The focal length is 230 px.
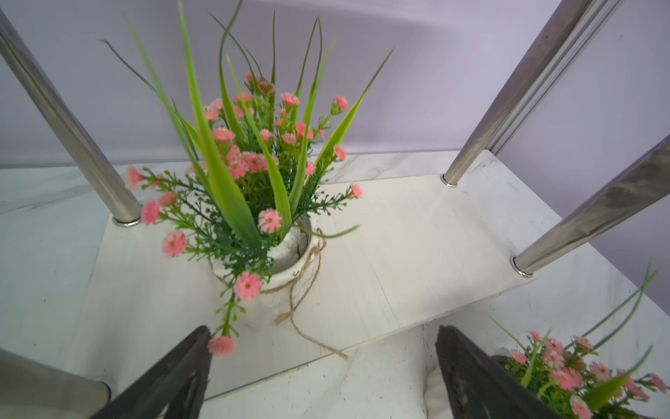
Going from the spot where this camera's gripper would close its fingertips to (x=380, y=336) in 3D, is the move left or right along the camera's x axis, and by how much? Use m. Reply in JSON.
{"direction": "right", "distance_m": 0.049}

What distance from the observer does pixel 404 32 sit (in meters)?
0.404

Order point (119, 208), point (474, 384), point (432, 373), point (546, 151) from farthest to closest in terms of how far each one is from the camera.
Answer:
1. point (546, 151)
2. point (432, 373)
3. point (119, 208)
4. point (474, 384)

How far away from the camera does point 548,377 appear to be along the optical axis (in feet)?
0.487

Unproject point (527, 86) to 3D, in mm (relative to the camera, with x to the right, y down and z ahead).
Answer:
(247, -140, 292)

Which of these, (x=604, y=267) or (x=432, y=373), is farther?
(x=604, y=267)

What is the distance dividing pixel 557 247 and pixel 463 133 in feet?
1.438

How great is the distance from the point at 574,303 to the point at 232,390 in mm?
519

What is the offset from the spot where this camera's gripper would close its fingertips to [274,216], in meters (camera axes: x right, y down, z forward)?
(-0.028, -0.046, 0.023)

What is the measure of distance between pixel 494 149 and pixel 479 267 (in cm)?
54.9

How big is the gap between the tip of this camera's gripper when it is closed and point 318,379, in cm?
19.7

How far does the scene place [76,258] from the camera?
10.94 inches

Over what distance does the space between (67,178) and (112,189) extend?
0.228 meters

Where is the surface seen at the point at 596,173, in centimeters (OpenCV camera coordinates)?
(58.8, -6.8, 51.5)

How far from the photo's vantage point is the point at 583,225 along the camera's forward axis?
25.3 centimetres

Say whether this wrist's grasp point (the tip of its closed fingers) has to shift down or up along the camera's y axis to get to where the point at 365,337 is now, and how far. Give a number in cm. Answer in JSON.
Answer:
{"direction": "down", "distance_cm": 6.6}

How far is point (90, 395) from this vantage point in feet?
0.481

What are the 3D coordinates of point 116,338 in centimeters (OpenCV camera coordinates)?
(-16.8, 9.8, 18.5)

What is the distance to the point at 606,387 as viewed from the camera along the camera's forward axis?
0.142 m

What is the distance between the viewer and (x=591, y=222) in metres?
0.247

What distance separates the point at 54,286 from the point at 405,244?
404 mm

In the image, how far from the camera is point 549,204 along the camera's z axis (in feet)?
1.982

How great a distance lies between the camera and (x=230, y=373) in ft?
0.612

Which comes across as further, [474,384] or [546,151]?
[546,151]

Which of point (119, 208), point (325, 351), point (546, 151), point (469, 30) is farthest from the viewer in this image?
point (546, 151)

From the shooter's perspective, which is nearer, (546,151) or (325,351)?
(325,351)

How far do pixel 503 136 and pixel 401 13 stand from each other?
1.622 ft
